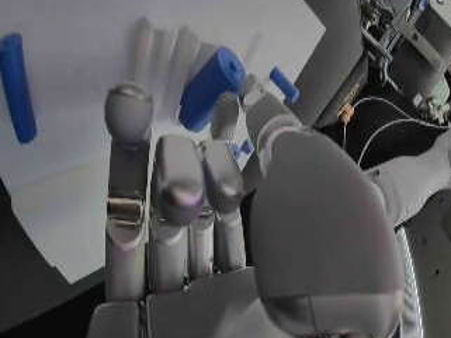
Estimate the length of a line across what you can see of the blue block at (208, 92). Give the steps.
True size ≈ 6.3 cm
Edge pixels: (182, 122), (239, 59)
Apparent size = sqrt((239 - 182)^2 + (122 - 59)^2) = 85 px
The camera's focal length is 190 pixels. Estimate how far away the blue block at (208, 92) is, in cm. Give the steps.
Depth = focal length * true size / apparent size = 190 * 6.3 / 85 = 14.1 cm
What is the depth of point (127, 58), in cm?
10.5
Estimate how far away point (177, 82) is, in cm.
14.6
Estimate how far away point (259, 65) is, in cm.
21.0
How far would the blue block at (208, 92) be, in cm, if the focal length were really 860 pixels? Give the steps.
Depth = focal length * true size / apparent size = 860 * 6.3 / 85 = 63.7 cm
